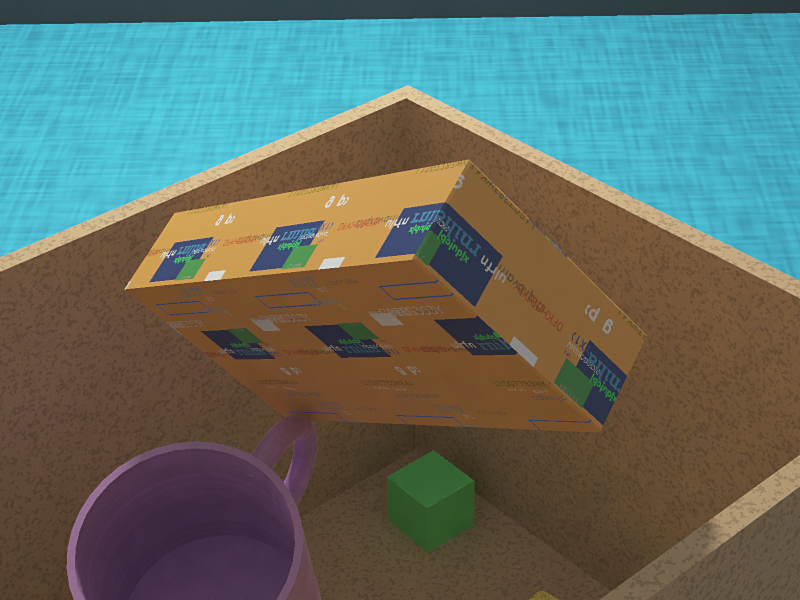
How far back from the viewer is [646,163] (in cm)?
109.8

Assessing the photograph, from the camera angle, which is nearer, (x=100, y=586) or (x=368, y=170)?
(x=100, y=586)

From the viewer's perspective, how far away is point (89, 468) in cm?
68.2

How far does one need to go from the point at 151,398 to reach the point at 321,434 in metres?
0.119

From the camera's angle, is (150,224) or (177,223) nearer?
(177,223)

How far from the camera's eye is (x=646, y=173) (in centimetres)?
108.7

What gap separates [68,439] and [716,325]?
0.928 ft

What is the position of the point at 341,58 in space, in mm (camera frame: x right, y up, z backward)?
(-48, 199, -1252)

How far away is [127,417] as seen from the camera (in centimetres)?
68.4

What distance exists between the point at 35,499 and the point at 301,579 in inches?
6.54

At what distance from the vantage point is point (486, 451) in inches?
30.93

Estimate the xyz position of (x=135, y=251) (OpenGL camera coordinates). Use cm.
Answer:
(-11.2, 2.1, -64.6)

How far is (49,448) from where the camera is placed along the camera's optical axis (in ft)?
2.168

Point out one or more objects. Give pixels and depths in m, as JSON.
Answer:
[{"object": "box", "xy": [394, 305], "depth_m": 0.477}]

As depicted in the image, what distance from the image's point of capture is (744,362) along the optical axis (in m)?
0.612

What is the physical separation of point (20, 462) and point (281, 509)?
0.134 meters

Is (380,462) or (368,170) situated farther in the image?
(380,462)

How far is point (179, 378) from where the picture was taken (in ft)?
2.282
